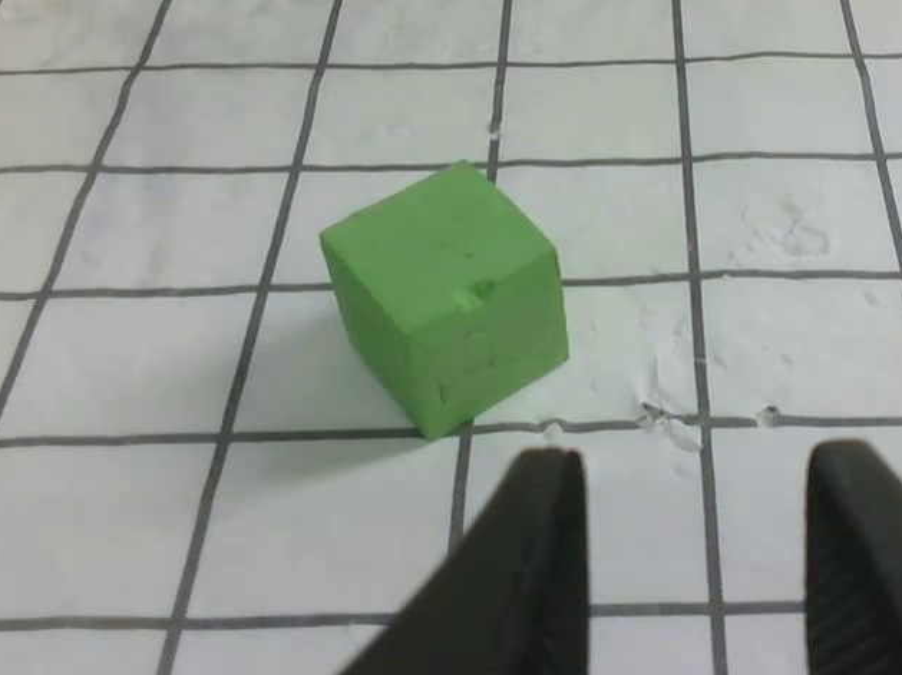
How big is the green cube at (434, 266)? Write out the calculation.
Physical size ≈ 4.8 cm
Endpoints: (392, 197), (513, 394)
Size in pixels = √((513 - 392)² + (394 - 197)²) = 231 px
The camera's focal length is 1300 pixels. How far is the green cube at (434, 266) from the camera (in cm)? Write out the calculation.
Distance from the camera = focal length · physical size / size in pixels = 1300 · 4.8 / 231 = 27.0 cm
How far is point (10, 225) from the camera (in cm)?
31.3
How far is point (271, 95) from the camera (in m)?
0.347
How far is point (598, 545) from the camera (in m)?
0.248
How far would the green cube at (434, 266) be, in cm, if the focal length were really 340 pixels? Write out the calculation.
Distance from the camera = focal length · physical size / size in pixels = 340 · 4.8 / 231 = 7.1 cm
